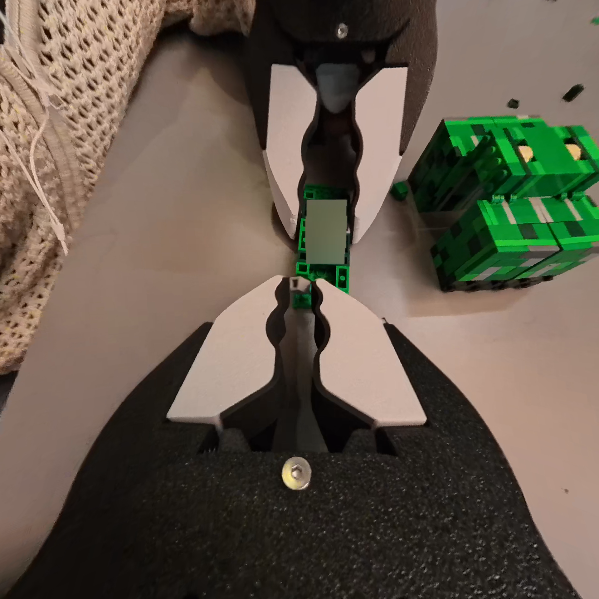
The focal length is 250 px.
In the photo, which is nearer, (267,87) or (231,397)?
(231,397)

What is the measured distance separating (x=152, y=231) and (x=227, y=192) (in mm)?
60

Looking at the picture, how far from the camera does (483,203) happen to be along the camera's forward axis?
0.13 meters

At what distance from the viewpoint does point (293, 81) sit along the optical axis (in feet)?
0.45

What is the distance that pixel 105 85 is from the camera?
7.32 inches

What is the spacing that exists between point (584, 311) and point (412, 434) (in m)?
0.20

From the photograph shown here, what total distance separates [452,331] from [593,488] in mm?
100

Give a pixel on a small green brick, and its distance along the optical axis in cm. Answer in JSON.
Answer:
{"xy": [400, 190], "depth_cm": 18.7}

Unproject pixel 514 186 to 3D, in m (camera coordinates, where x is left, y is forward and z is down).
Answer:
(-0.109, 0.127, -0.057)

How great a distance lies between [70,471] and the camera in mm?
123

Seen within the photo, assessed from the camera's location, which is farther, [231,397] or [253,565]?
[231,397]

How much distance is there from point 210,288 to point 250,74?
0.12m

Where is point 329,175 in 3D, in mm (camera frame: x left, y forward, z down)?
(-24, 201, -99)

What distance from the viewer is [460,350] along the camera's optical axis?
0.505 ft

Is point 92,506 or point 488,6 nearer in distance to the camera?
point 92,506

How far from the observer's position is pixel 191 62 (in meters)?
0.24

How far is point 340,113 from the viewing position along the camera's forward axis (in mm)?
173

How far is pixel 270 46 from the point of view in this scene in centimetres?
13.2
